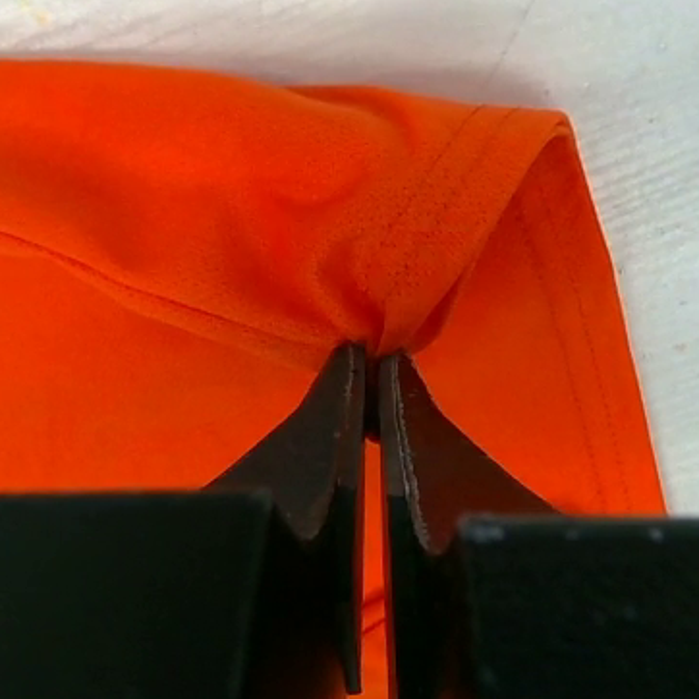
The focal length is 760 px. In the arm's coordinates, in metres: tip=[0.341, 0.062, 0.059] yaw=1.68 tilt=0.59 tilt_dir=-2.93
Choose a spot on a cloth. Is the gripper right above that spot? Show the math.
Cloth: at (37, 277)
Spot straight below the gripper: (379, 335)
Error right in the image: about -0.090 m
Error up in the image: about 0.003 m
Image right, in the arm's axes = (cos(yaw), sin(yaw)) = (cos(1.68), sin(1.68)) = (-0.109, 0.994)
Image up, in the arm's axes = (-sin(yaw), cos(yaw)) = (-0.994, -0.109)
Move = error right * image right + error up * image up = -0.090 * (-0.109, 0.994) + 0.003 * (-0.994, -0.109) = (0.007, -0.090) m
New position = tip + move = (0.341, 0.062) + (0.007, -0.090) = (0.348, -0.028) m
Length of the move = sqrt(0.007^2 + (-0.090)^2) = 0.090 m
Lined up (within 0.02 m)? 0.090 >= 0.02, so no
